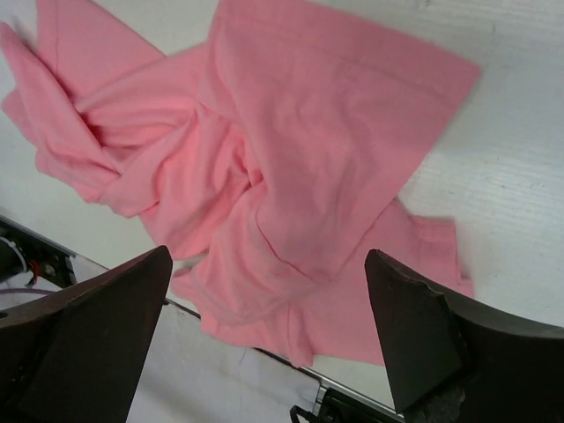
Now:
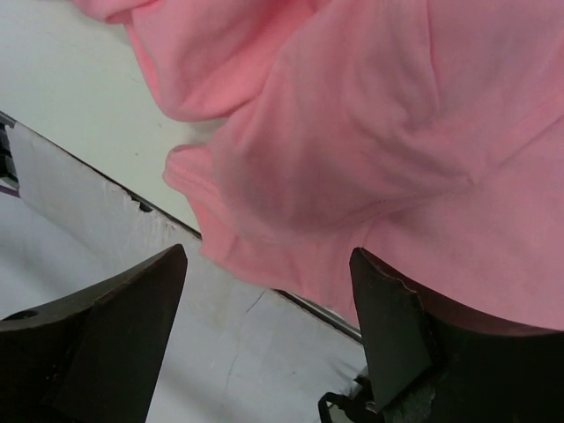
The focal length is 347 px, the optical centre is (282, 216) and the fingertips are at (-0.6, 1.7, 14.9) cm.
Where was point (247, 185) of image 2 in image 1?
[214, 290]
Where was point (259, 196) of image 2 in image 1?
[222, 294]
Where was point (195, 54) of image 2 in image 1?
[175, 233]
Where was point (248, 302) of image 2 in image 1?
[238, 357]
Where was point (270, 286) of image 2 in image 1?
[248, 346]
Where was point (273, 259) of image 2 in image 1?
[245, 329]
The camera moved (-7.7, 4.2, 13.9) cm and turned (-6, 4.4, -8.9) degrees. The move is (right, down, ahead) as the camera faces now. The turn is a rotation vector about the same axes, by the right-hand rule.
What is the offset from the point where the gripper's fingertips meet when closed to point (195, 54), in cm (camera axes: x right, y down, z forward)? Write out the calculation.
Match in image 1: (175, 233)
Lens distortion: small
With the camera's turn undone = (175, 233) rotated by (6, -4.4, 8.9) degrees = (146, 177)
Disparity in y = 177 - 54 = 123 px
Pixels from centre = 177 - 216 = -39 px
Depth = (focal length * move down - pixels from centre * move ahead) / disparity = (347 * 4.2 - (-39) * 13.9) / 123 = (1457.4 - (-542.1)) / 123 = 1999.5 / 123 = 16.3 cm
Right of the camera = (x - centre x) * depth / focal length = (195 - 282) * 16.3 / 347 = -4.1 cm
Down from the camera = (y - centre y) * depth / focal length = (54 - 216) * 16.3 / 347 = -7.6 cm
From the fingertips = (right, down, depth) - fingertips = (-4.1, -7.6, 16.3) - (-0.6, 1.7, 14.9) = (-3.5, -9.3, 1.4) cm
Between the fingers? no
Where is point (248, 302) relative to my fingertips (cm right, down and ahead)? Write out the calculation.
Match in image 1: (238, 357)
Lens distortion: small
With the camera's turn undone = (238, 357) rotated by (6, -4.4, 8.9) degrees = (195, 308)
Disparity in x = 195 - 248 = -53 px
Pixels from centre = 195 - 282 = -87 px
Depth = (focal length * move right - pixels from centre * move ahead) / disparity = (347 * (-7.7) - (-87) * 13.9) / (-53) = (-2671.9 - (-1209.3)) / (-53) = -1462.6 / (-53) = 27.6 cm
Right of the camera = (x - centre x) * depth / focal length = (248 - 282) * 27.6 / 347 = -2.7 cm
Down from the camera = (y - centre y) * depth / focal length = (302 - 216) * 27.6 / 347 = 6.8 cm
From the fingertips = (right, down, depth) - fingertips = (-2.7, 6.8, 27.6) - (-0.6, 1.7, 14.9) = (-2.1, 5.1, 12.7) cm
Between the fingers? no
